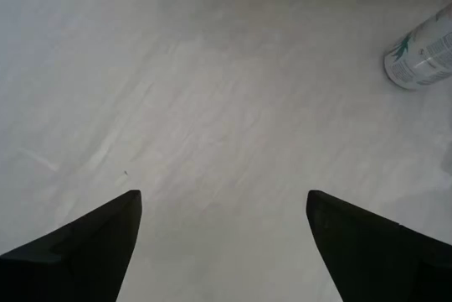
jaw tips to the white canned beverage near [424, 57] forward along the tool axis (inches) = 6.2
wrist cam up-down from the gripper axis to the white canned beverage near [424, 57] (inches; count down as positive) = -2.1
the white canned beverage near [424, 57] lateral position vs fingertips (inches; count left as positive) = -7.5
